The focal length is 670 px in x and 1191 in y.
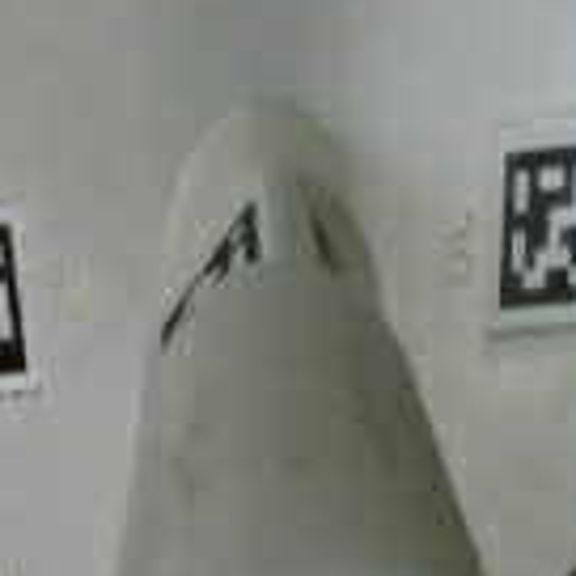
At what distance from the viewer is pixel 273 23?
13.8cm

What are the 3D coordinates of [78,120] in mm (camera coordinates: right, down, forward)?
(-44, -20, 138)

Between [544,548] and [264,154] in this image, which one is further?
[544,548]

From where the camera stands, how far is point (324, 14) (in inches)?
5.44

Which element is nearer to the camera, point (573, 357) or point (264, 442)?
point (264, 442)

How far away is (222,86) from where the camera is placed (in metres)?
0.139

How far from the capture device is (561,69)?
145 mm

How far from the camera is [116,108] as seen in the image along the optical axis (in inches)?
5.43

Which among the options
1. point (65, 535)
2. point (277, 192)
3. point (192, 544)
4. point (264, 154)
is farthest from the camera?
point (65, 535)

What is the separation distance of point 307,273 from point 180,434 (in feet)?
0.078

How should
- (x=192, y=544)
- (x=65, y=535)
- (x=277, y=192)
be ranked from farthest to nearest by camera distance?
(x=65, y=535), (x=277, y=192), (x=192, y=544)

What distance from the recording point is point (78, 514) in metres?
0.157

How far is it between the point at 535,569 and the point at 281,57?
96 mm

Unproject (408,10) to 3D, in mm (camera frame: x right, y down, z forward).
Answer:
(25, -32, 140)

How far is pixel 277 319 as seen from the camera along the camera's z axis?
0.263 ft

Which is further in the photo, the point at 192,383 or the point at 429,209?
the point at 429,209

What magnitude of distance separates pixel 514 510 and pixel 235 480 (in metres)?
0.121

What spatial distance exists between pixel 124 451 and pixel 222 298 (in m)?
0.077

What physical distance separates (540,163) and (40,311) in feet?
0.363

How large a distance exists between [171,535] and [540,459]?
0.124 m

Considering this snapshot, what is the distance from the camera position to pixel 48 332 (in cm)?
14.7

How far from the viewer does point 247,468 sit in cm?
6.4

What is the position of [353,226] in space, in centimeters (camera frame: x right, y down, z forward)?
(1.4, -0.7, 14.3)
